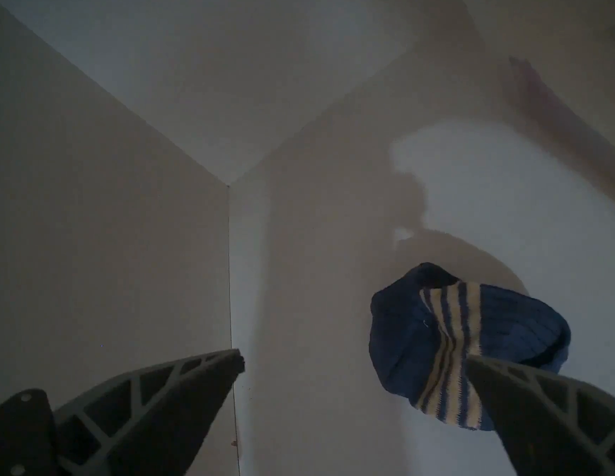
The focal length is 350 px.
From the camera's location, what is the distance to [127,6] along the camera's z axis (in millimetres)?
368

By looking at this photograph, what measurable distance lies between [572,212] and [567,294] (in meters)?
0.063

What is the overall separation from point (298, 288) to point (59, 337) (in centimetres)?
21.4

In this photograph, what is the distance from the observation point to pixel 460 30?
40.2 cm

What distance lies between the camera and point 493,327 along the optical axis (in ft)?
0.539

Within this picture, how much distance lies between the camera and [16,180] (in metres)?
0.277

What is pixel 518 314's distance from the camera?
0.162m

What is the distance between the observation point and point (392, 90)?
429 millimetres

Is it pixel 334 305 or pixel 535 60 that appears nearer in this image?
pixel 535 60

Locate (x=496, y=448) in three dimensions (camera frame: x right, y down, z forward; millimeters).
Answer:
(115, 130, 181)

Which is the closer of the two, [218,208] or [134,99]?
[134,99]

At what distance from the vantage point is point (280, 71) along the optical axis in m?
0.452

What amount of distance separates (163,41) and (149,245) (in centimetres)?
24.3

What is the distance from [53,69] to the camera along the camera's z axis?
1.198 ft

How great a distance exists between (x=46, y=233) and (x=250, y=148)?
12.13 inches

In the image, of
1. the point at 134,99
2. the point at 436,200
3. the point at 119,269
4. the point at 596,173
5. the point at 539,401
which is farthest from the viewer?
the point at 134,99

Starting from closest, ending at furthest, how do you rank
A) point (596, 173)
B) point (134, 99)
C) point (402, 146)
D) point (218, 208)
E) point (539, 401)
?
point (539, 401), point (596, 173), point (402, 146), point (134, 99), point (218, 208)

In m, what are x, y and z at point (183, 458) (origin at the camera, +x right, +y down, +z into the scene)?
(-0.032, 0.054, 0.080)

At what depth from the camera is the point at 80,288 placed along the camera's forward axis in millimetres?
286

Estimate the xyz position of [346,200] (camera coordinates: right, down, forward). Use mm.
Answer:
(42, -42, 381)

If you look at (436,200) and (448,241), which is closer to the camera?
(448,241)

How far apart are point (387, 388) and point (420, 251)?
121 mm

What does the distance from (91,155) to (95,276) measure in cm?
14.3
